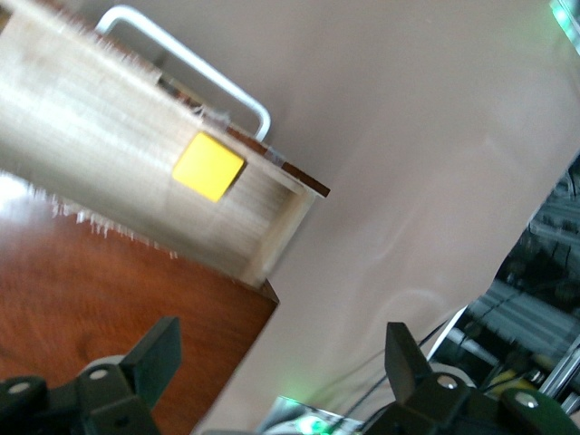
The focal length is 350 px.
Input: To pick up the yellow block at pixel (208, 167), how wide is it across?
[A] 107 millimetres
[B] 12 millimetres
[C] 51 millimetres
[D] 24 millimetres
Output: [C] 51 millimetres
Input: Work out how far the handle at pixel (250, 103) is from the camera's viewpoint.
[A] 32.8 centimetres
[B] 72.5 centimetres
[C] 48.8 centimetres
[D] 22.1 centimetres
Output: [C] 48.8 centimetres
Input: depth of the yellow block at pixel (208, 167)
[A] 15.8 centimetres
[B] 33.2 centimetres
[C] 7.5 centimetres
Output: [B] 33.2 centimetres
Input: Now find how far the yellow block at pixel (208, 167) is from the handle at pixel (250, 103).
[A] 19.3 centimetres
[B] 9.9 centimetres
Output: [A] 19.3 centimetres
